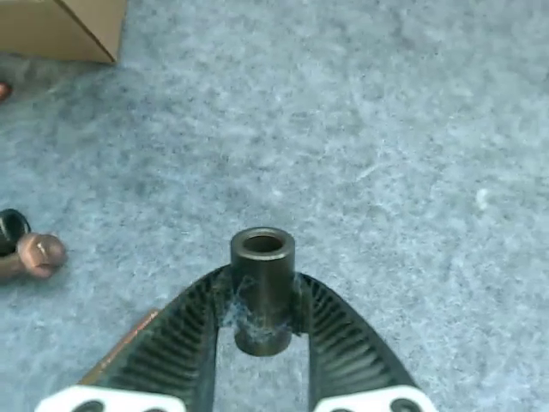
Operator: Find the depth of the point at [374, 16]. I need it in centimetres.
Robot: The camera is 18.1 cm from the point at [374, 16].
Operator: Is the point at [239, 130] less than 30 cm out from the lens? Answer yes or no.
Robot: Yes
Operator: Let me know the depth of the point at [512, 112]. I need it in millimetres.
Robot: About 176 mm from the camera.
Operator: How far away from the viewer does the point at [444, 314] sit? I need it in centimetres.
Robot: Maybe 16.8 cm.
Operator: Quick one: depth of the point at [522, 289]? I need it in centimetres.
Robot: Maybe 16.9 cm.
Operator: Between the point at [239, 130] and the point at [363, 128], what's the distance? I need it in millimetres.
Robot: Close to 56 mm.
